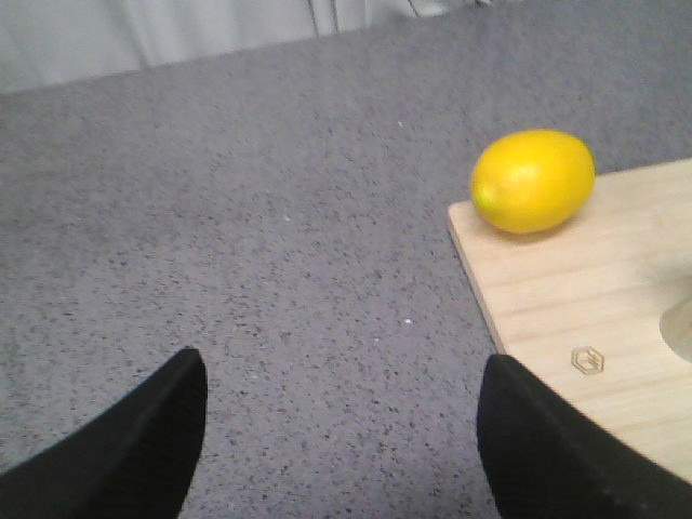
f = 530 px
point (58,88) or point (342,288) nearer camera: Point (342,288)
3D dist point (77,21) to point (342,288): 428 mm
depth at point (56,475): 69 mm
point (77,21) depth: 563 mm
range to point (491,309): 324 mm
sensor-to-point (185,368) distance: 102 mm
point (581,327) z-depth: 310 mm
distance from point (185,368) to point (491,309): 252 mm
